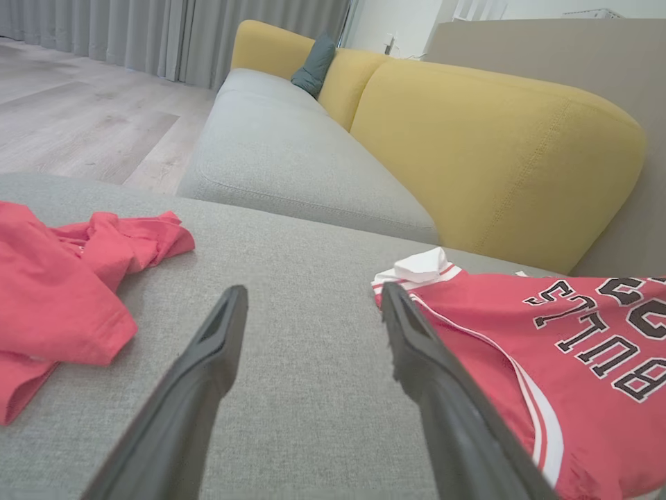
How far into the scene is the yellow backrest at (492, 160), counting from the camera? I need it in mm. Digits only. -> 731
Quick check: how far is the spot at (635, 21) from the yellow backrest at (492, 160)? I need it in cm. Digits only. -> 53.7
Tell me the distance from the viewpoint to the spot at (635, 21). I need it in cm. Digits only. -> 81.9
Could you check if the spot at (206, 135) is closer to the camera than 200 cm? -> yes
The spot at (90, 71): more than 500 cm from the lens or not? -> no
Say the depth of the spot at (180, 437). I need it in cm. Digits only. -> 5.7
